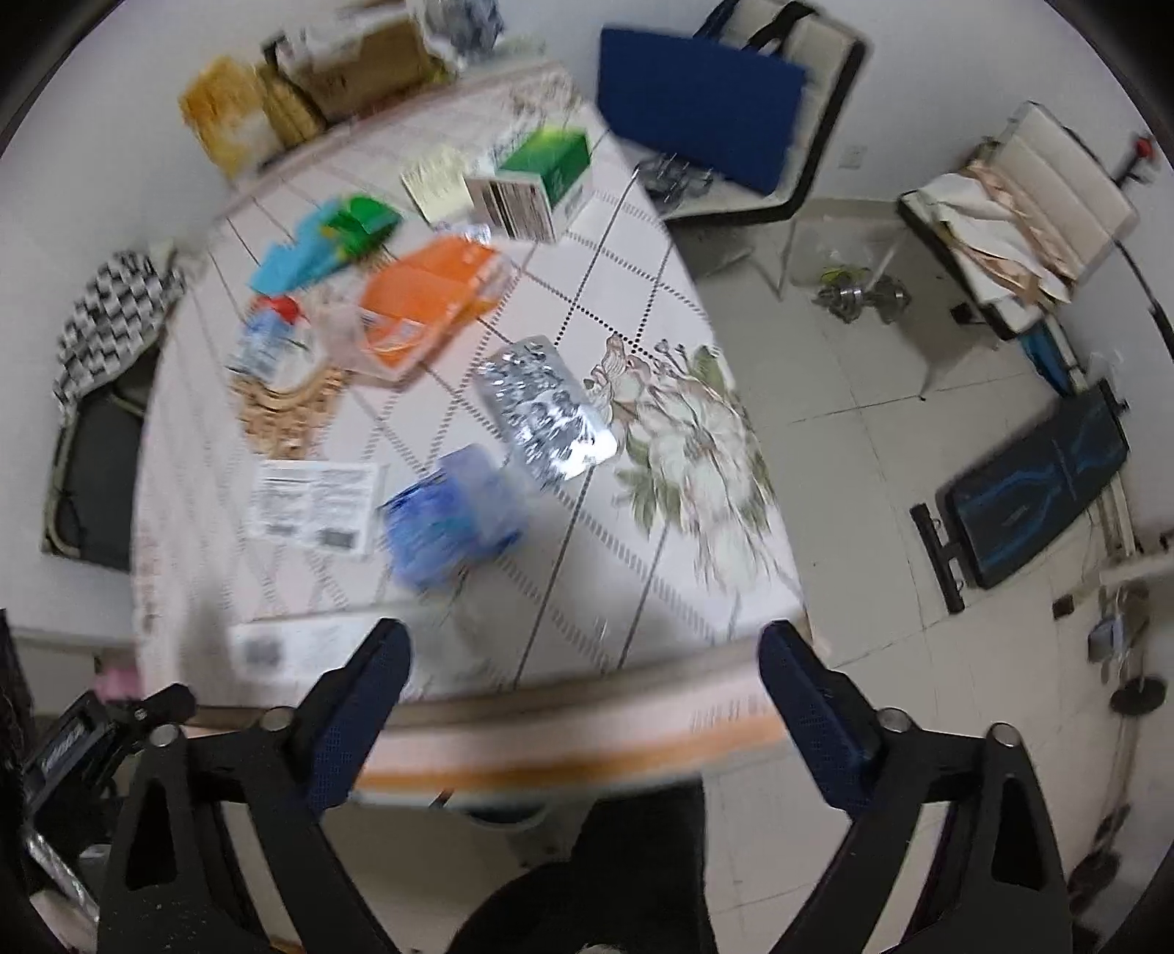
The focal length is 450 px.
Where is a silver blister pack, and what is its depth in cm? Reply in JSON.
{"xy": [547, 412], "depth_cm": 30.5}
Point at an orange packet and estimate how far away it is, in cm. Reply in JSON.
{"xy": [430, 301], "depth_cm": 30.3}
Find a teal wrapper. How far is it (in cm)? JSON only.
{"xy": [294, 265], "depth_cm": 37.8}
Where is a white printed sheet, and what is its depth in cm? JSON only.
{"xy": [316, 503], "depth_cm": 31.4}
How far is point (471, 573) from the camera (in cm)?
28.4
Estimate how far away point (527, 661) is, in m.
0.266
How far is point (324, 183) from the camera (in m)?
0.454
